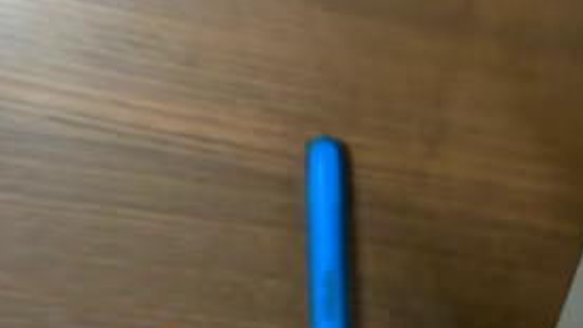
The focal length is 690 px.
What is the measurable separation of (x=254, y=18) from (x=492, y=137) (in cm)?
8.1

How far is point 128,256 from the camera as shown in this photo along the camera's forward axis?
219 millimetres

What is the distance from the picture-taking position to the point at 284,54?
0.685 ft

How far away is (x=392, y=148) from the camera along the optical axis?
0.698ft

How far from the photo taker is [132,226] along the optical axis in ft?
0.71

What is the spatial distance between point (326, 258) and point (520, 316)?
69 mm

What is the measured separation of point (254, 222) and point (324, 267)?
0.03 meters

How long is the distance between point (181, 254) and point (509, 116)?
0.11 meters

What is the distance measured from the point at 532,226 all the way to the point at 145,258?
0.403 feet

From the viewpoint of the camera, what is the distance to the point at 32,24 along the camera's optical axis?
0.685 feet

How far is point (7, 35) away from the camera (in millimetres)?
209

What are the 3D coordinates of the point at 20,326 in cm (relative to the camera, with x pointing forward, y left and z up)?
(22.3, 8.6, -5.2)

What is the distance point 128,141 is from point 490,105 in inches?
4.38

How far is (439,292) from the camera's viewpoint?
219 mm

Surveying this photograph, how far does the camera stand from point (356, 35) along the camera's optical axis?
208mm

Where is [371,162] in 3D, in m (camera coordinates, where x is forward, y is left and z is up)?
(0.214, -0.025, 0.000)

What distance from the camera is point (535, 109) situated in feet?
0.69

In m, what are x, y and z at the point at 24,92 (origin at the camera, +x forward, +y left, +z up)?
(0.212, 0.080, 0.021)
